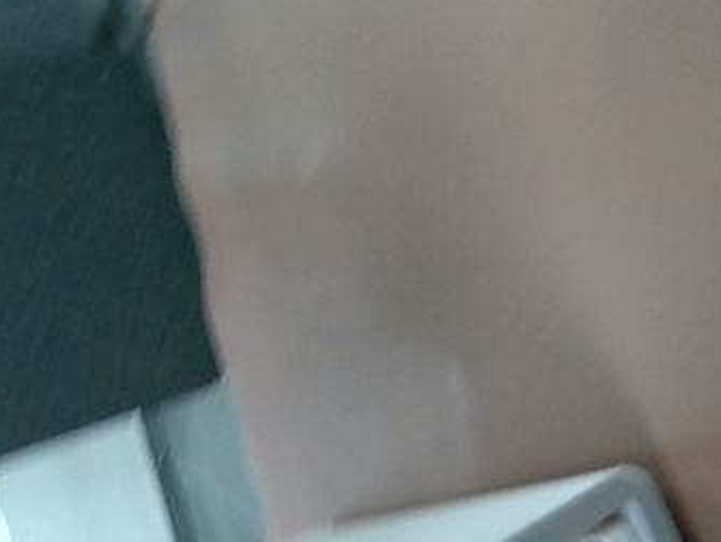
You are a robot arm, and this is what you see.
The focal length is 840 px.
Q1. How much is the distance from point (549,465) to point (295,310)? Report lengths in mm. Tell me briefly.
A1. Measured point to point, point (549,465) and point (295,310) are 231 mm apart.

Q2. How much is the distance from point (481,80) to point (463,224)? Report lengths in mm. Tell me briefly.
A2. Measured point to point, point (481,80) and point (463,224) are 64 mm apart.

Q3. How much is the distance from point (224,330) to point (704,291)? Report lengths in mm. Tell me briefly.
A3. Measured point to point, point (224,330) and point (704,291) are 462 mm apart.

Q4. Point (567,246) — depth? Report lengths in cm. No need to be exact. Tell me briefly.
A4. The depth of point (567,246) is 31 cm.

